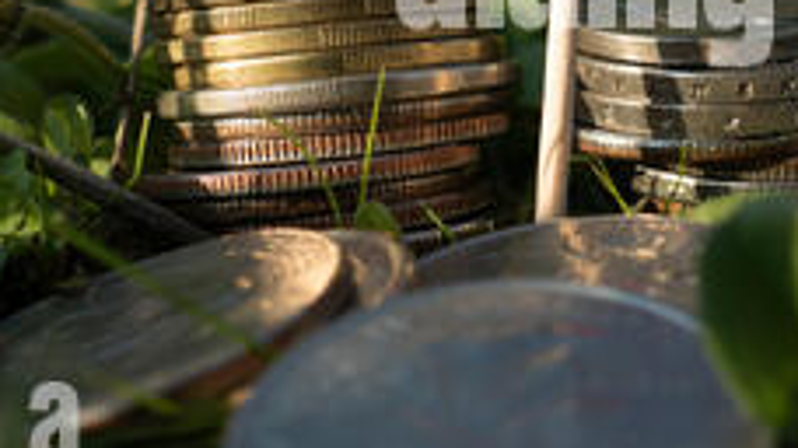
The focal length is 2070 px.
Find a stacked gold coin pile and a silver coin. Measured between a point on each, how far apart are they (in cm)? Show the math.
Stacked gold coin pile: at (309, 64), depth ≈ 13.7 cm
Silver coin: at (498, 379), depth ≈ 10.6 cm
Gap across the image ≈ 2.1 cm
Depth gap = 13.7 - 10.6 = 3.1 cm
Distance = √(gap across the image² + depth gap²) = √(2.1² + 3.1²) = 3.7 cm
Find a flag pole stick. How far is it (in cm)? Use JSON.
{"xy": [561, 75], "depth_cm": 13.6}
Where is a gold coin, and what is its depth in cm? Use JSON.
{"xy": [337, 92], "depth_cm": 13.6}
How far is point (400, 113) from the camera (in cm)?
13.7
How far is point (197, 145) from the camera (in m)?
0.138
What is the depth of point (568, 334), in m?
0.108
